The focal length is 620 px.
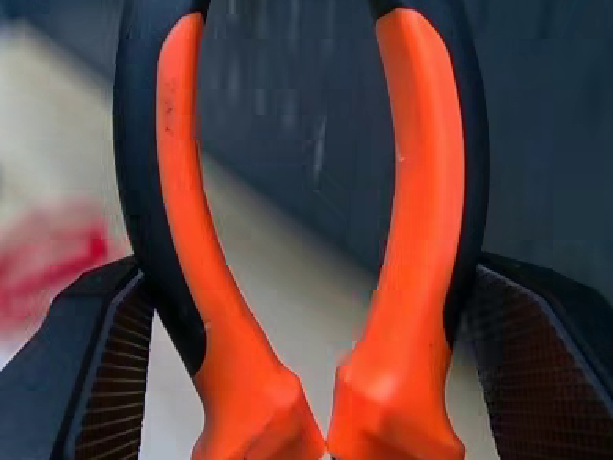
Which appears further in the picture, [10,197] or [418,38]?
[10,197]

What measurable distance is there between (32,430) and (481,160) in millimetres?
68

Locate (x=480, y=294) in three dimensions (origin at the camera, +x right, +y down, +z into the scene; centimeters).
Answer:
(2.4, 0.9, 8.9)

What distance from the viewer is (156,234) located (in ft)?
0.27

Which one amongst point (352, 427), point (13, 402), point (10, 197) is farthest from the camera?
point (10, 197)

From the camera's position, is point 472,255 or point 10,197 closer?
point 472,255

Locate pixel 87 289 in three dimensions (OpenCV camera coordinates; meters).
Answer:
(-0.029, 0.008, 0.080)

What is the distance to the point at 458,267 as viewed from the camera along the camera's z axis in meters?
0.09

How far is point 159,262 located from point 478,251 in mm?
45

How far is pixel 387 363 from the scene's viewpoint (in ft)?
0.28

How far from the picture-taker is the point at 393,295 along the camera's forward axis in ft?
0.29

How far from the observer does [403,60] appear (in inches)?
3.61

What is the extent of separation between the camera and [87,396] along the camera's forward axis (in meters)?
0.06

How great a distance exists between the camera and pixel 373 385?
8.3 cm

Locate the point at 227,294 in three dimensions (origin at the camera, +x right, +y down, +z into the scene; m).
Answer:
(-0.011, 0.009, 0.086)

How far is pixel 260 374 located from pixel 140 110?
0.04 meters

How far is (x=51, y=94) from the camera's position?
0.52m

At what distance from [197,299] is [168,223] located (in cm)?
1.1

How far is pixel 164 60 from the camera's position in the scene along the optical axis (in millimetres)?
84

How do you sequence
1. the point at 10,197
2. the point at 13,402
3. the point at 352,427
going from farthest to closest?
the point at 10,197, the point at 352,427, the point at 13,402

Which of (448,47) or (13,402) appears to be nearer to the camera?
(13,402)
